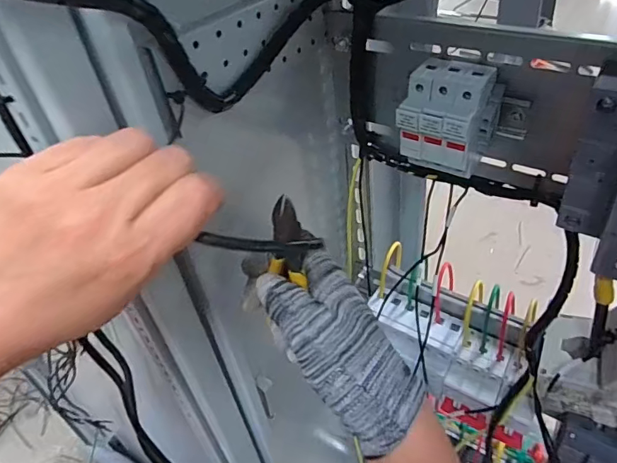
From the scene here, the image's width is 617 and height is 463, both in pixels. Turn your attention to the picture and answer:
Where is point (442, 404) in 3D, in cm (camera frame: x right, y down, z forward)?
(14.6, 18.4, 50.5)

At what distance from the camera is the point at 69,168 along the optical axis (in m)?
0.204

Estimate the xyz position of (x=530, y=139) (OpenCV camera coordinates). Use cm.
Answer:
(17.6, -7.3, 34.0)

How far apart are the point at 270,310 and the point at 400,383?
0.272ft

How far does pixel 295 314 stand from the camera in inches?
10.29

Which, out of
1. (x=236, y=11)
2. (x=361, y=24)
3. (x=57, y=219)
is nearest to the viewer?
(x=57, y=219)

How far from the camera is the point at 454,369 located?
1.604 ft

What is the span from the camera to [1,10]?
19.2 cm

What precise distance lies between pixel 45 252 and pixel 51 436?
5.181 feet

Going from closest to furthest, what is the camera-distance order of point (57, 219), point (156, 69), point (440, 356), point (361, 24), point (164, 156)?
point (57, 219)
point (164, 156)
point (156, 69)
point (361, 24)
point (440, 356)

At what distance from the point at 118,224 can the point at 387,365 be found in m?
0.158

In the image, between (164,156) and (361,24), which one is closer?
(164,156)

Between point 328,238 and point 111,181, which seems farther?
point 328,238

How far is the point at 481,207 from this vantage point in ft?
6.175

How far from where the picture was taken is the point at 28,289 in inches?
8.19

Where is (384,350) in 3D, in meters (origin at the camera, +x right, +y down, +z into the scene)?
(0.044, 0.066, 0.265)

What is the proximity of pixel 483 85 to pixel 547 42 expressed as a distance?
0.172ft

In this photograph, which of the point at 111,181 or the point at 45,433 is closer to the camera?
the point at 111,181

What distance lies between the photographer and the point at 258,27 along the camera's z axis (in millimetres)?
311

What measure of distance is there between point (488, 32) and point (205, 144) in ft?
0.946

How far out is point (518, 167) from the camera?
14.07 inches

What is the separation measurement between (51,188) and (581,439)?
0.474 m

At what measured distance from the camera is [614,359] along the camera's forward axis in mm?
358
